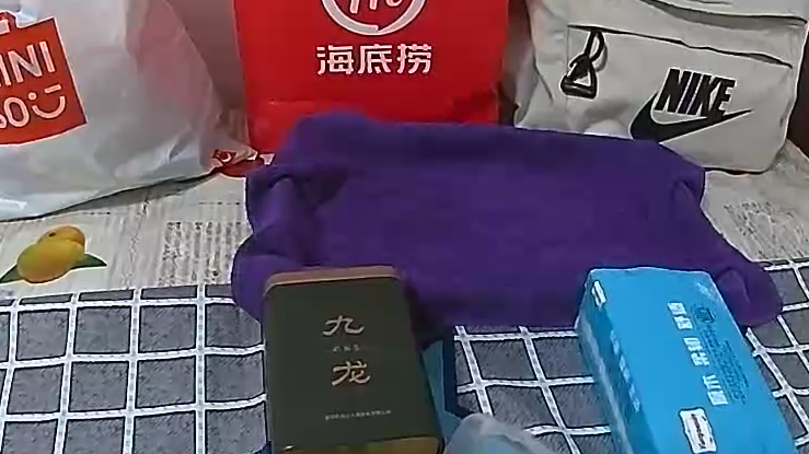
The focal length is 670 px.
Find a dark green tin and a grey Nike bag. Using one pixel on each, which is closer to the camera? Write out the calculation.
Dark green tin: pixel (351, 387), depth ≈ 32.4 cm
Grey Nike bag: pixel (667, 70), depth ≈ 55.3 cm
Compare the depths: 32.4 < 55.3
Closer to the camera: dark green tin
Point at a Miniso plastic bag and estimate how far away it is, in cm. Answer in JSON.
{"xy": [34, 26], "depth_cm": 39.0}
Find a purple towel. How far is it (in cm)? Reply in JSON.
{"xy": [492, 212], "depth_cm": 53.3}
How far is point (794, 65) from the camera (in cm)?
57.9
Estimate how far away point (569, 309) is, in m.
0.434
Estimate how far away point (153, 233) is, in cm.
51.0
